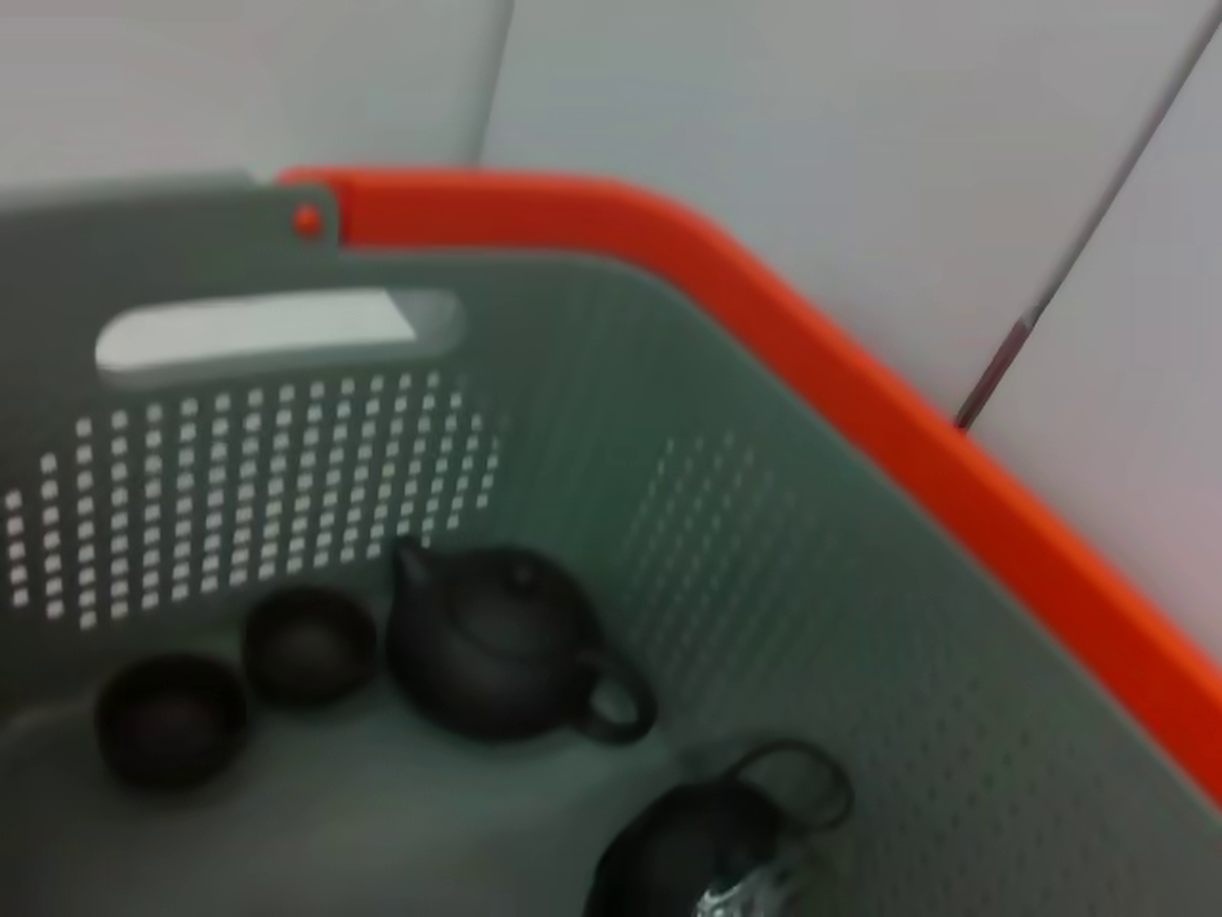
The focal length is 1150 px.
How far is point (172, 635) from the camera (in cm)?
42.1
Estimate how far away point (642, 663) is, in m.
0.47
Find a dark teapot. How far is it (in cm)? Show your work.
Location: (499, 654)
Opposite edges: (386, 633), (620, 655)
Span in the image = √((620 − 386)² + (655 − 633)²) = 235 px
True span ≈ 9.1 cm
Depth = focal length × true span ÷ span in the image = 1150 × 9.1 ÷ 235 = 44.5 cm
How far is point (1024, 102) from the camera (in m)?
0.38
